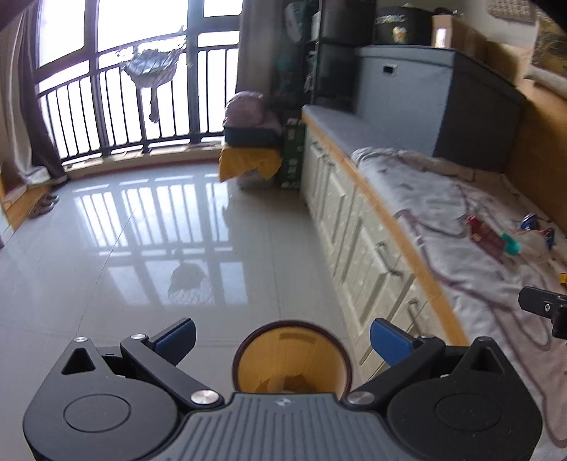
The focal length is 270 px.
(1) The spot at (389, 256) or the spot at (237, 138), which one's closer?
A: the spot at (237, 138) B: the spot at (389, 256)
Solution: B
(2) How far back from the lens is the spot at (315, 331)?
A: 27.1 cm B: 274.3 cm C: 126.9 cm D: 58.7 cm
Solution: D
(3) What depth does the camera see the spot at (300, 131) at?
A: 218.9 cm B: 51.3 cm C: 135.0 cm D: 83.2 cm
Solution: C
(4) distance camera the spot at (428, 99)
A: 57.7 cm B: 104.2 cm
Solution: A
(5) The spot at (237, 138) from the spot at (315, 331), distance?
A: 255.9 cm B: 116.8 cm C: 560.7 cm D: 1228.4 cm
Solution: B
(6) Quick one: depth of the spot at (114, 271)?
A: 146.5 cm B: 102.4 cm
Solution: B
(7) Please report the distance between the lens and the spot at (264, 309).
A: 65.5 cm B: 94.2 cm C: 45.5 cm
Solution: B
